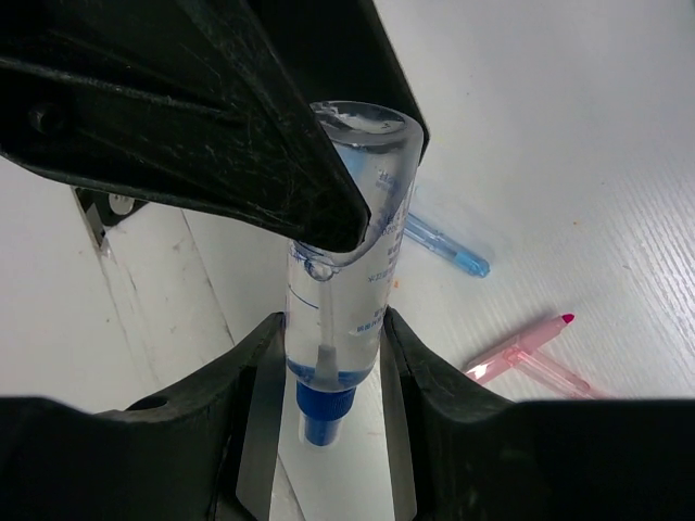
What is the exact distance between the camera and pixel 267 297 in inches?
12.89

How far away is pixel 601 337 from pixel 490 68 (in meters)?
0.175

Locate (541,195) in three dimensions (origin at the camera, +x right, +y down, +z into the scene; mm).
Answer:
(115, -41, 256)

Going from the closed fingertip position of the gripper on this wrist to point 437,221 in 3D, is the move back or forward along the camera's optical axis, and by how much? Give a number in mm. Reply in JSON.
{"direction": "forward", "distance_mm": 131}

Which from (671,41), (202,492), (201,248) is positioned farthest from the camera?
(201,248)

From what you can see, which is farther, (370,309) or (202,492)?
(370,309)

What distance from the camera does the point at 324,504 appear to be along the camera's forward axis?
1.024ft

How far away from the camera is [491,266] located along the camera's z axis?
0.878 feet

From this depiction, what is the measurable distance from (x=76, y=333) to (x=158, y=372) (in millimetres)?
108

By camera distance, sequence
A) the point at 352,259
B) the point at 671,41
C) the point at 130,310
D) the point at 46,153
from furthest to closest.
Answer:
the point at 130,310, the point at 671,41, the point at 352,259, the point at 46,153

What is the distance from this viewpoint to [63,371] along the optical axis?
415 mm

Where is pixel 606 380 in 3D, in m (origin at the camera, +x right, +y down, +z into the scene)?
(0.148, 0.067, 0.245)

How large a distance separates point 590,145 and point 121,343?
39.9cm

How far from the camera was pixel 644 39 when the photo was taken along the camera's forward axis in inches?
9.27

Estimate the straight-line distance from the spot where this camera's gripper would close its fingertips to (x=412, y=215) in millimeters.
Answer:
152

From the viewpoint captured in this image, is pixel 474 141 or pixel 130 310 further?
pixel 130 310

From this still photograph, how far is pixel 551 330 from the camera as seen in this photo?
241 mm

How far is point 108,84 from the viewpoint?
0.082 meters

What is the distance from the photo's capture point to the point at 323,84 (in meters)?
0.119

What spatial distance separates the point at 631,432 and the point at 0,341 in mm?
573

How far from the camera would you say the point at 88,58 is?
3.24 inches

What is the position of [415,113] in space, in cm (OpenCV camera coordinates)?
(1.8, -4.2, 11.9)

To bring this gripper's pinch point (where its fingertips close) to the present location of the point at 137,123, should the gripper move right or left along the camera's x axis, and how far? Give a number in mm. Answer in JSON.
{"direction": "left", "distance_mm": 39}

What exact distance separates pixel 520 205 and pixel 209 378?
0.226 meters

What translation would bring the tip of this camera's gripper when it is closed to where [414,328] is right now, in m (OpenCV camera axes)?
(0.048, 0.024, 0.137)

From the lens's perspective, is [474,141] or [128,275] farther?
[128,275]

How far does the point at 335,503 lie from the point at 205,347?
0.155 metres
